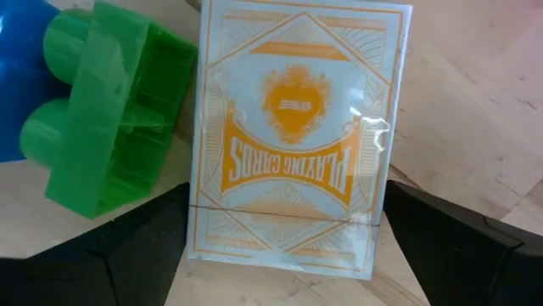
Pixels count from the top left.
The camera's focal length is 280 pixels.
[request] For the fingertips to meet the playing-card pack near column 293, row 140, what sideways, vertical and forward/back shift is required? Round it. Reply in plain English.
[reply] The move is 0 inches left, 1 inch up and 0 inches back.
